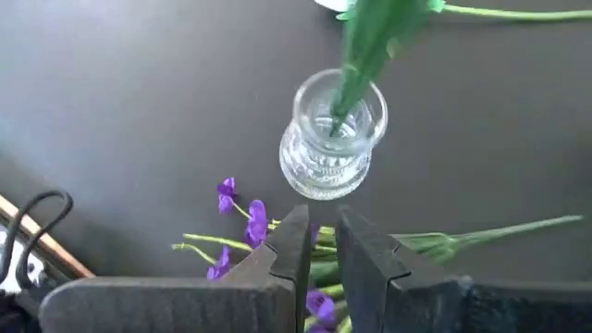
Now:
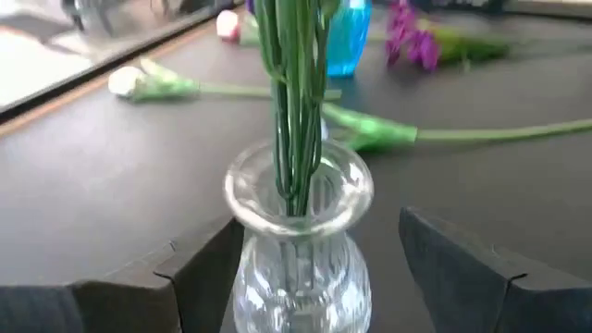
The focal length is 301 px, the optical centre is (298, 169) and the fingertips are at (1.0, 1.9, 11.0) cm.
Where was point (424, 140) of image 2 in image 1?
[451, 11]
